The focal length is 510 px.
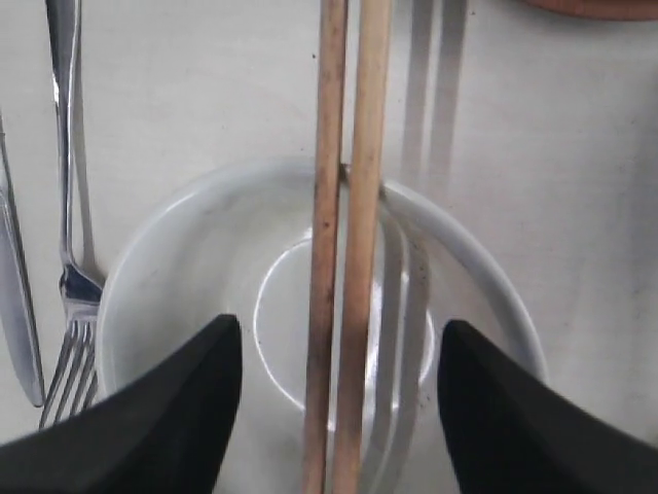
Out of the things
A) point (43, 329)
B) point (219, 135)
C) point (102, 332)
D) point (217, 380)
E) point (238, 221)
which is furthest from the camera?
point (43, 329)

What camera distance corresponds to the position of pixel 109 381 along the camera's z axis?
0.156 meters

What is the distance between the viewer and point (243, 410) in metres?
0.100

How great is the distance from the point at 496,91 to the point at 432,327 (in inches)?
3.26

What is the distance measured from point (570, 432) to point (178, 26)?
18.5 centimetres

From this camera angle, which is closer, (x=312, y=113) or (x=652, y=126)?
(x=652, y=126)

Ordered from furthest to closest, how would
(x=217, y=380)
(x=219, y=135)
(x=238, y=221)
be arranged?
(x=219, y=135) → (x=238, y=221) → (x=217, y=380)

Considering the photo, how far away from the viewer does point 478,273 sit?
4.89 inches

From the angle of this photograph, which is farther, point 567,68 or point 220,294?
point 220,294

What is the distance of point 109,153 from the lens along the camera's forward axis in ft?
0.695

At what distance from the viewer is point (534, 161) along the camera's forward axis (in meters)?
0.163

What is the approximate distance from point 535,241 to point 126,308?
0.131 metres

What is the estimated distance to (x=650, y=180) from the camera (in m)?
0.155

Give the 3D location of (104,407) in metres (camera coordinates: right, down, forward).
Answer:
(-0.034, 0.028, 0.078)

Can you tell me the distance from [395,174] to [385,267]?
0.108ft

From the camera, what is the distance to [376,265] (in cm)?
18.1

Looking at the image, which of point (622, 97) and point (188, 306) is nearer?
point (622, 97)

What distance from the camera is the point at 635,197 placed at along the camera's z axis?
0.156 m

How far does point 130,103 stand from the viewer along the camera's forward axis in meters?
0.205

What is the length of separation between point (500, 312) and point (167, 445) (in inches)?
3.44

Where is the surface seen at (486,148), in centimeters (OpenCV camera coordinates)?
(5.2, -2.5, 16.7)

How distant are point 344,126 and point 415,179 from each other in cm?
3.1

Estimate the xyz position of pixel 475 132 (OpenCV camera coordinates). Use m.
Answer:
(0.049, -0.031, 0.167)
